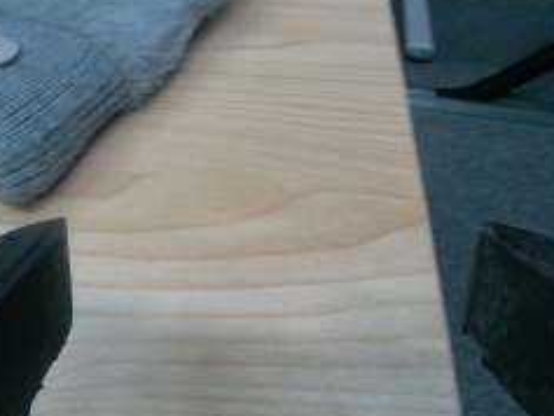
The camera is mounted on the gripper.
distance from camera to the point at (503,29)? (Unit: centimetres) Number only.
146.3
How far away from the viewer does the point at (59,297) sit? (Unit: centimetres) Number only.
8.5
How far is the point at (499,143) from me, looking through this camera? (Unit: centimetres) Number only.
117.8
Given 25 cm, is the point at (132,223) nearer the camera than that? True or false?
True.
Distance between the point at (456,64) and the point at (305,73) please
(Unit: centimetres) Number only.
121.3
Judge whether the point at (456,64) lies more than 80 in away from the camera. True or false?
False.
